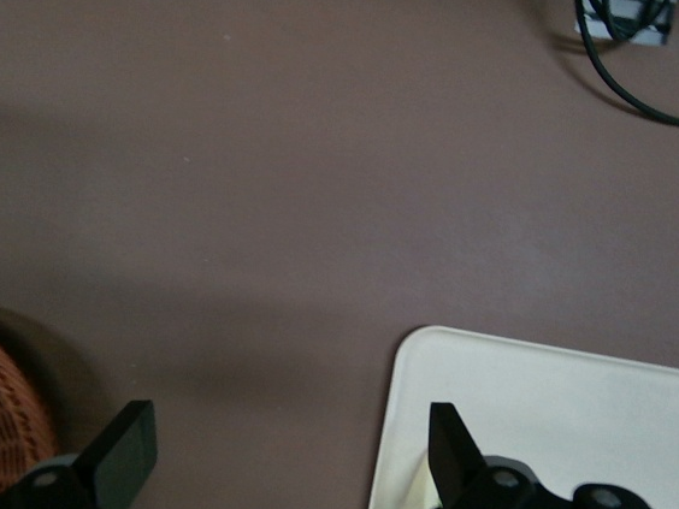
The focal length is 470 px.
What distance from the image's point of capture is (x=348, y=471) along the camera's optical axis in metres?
0.390

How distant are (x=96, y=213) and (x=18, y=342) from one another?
13.0 centimetres

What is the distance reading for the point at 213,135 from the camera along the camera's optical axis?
0.403 metres

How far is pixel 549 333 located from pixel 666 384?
4.10 inches

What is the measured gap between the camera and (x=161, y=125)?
1.324 ft

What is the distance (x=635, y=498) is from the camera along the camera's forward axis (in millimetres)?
96

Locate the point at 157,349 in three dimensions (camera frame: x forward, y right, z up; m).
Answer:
(0.395, -0.156, -0.081)

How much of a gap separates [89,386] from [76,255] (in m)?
0.114

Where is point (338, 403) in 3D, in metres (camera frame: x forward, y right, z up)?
(0.392, -0.001, -0.126)

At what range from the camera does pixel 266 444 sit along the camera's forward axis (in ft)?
1.284

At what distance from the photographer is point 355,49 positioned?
405mm

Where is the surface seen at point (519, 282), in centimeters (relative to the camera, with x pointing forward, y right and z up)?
(39.5, 15.1, -2.3)

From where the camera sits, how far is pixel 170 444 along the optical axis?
39.2cm

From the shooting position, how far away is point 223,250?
1.307ft

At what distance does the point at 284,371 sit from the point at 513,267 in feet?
0.696

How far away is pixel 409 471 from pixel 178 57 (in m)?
0.407

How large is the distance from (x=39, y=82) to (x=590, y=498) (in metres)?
0.488

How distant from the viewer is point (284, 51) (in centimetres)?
40.6
